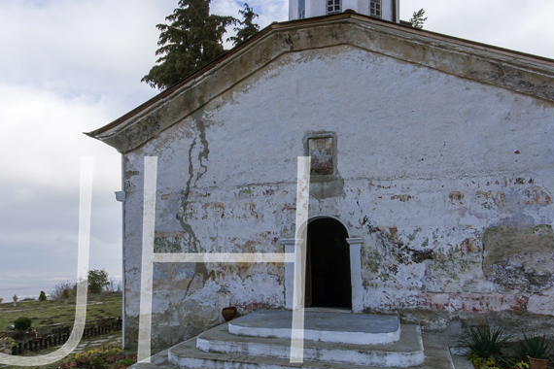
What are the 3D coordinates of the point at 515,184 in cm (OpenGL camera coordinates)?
(420, 0, -794)

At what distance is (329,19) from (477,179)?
14.1 feet

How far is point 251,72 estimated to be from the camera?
1005 centimetres

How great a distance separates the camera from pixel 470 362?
7540mm

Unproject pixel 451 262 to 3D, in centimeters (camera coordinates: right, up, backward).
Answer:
(311, -138, -825)

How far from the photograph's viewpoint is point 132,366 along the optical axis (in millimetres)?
7965

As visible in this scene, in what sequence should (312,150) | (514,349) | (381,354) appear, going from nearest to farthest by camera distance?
(381,354), (514,349), (312,150)

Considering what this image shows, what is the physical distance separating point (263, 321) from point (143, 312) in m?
3.45

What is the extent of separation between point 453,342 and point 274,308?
341cm

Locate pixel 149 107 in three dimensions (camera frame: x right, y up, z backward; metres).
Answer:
(-2.86, 1.77, -10.64)

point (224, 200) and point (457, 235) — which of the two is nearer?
point (457, 235)

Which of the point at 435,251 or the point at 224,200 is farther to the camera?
the point at 224,200

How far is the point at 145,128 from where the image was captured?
10.8 m

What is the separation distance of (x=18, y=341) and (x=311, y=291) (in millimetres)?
7930

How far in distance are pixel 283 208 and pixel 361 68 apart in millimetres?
3250

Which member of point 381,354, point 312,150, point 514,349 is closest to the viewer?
point 381,354

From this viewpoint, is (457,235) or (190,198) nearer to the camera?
(457,235)

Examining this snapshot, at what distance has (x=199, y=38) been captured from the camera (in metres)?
18.7

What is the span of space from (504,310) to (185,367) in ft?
17.6

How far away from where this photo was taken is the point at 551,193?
772 cm

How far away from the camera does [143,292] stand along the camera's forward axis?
10.6m

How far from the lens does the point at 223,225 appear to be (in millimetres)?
10096

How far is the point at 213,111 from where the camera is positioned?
408 inches
